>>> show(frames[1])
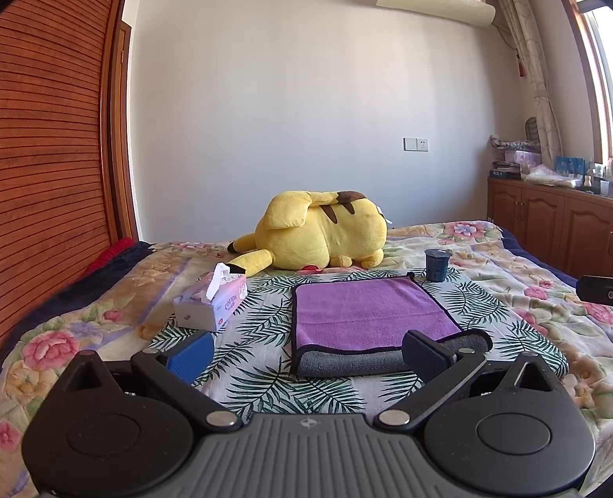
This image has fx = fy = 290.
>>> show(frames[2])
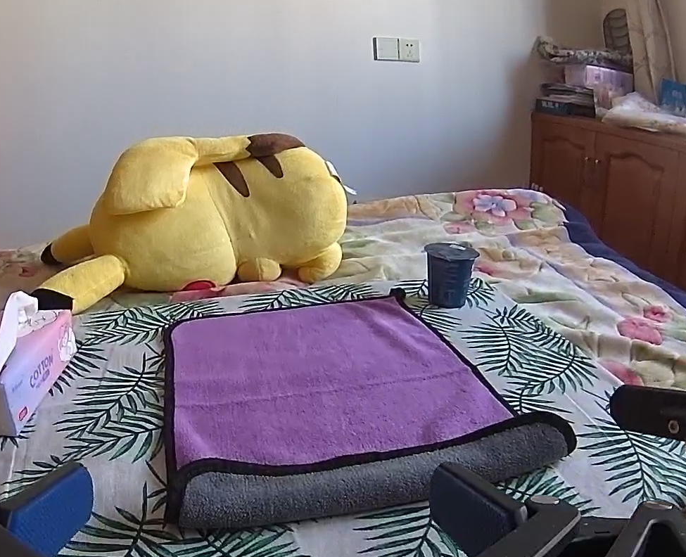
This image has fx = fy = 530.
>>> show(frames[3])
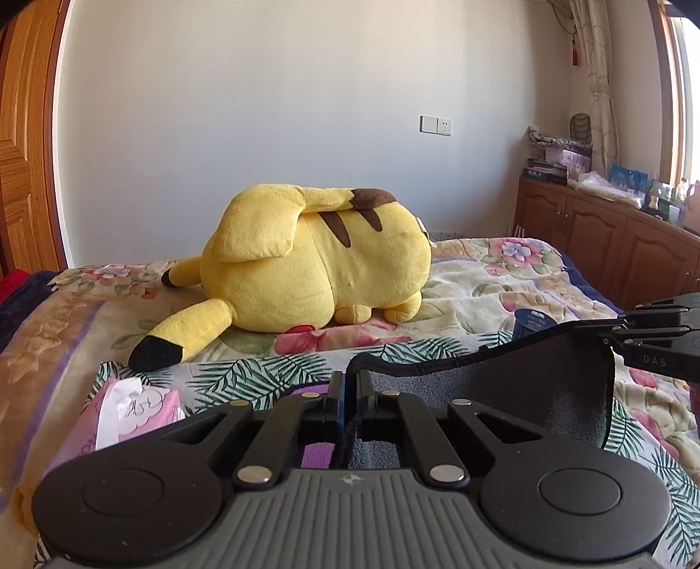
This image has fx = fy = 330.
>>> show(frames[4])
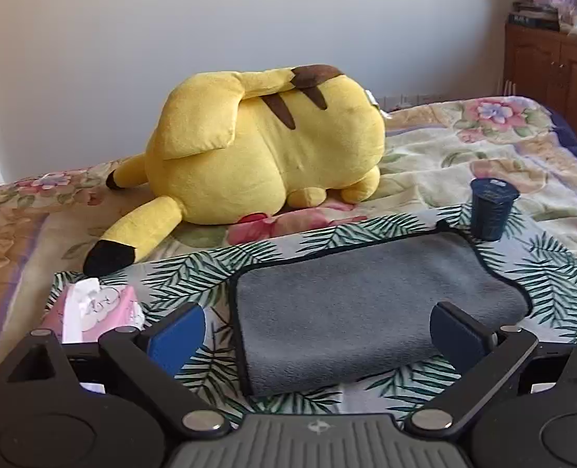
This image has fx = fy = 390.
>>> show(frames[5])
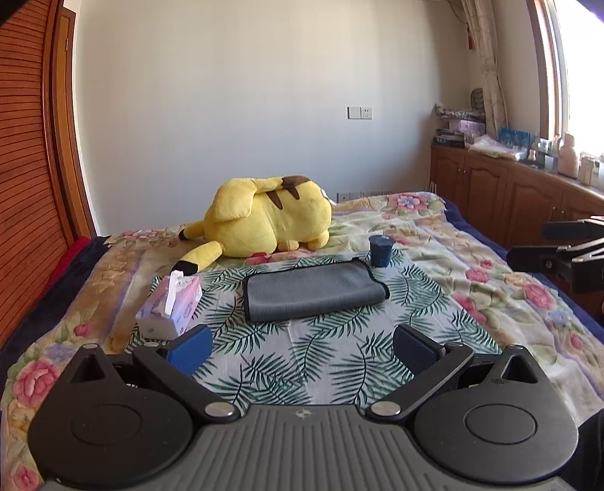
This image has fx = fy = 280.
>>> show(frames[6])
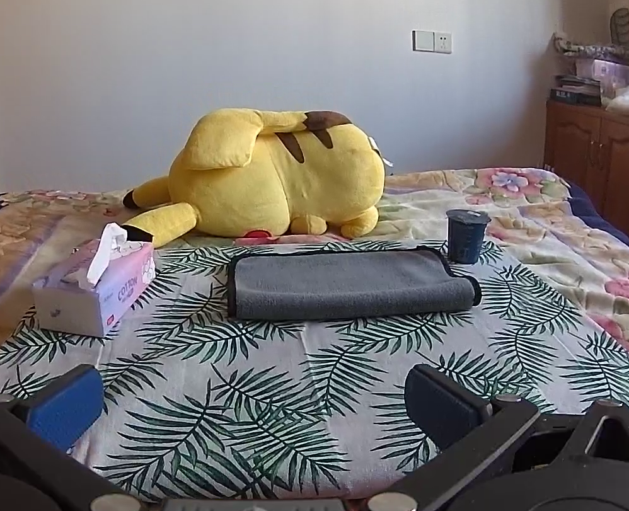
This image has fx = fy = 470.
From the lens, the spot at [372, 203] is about 85 cm away.
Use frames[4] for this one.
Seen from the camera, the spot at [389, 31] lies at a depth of 145 cm.
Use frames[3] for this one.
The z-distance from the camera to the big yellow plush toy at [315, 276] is 49 cm.
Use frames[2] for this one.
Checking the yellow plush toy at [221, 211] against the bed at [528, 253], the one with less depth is the yellow plush toy.
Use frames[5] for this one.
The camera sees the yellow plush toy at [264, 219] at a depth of 80 cm.
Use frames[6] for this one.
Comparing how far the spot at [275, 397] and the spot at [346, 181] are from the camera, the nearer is the spot at [275, 397].
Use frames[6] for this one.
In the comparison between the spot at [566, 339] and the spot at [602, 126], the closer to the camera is the spot at [566, 339].
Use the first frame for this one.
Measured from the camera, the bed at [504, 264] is 78 cm away.
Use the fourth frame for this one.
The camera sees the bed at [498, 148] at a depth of 74 cm.
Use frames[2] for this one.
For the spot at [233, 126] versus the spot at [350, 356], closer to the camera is the spot at [350, 356].
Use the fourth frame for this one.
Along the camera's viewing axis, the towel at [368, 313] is 38 cm out.
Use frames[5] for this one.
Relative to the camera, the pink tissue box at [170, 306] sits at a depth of 47 cm.
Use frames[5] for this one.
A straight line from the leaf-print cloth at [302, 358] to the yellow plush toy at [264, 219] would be 47 cm long.
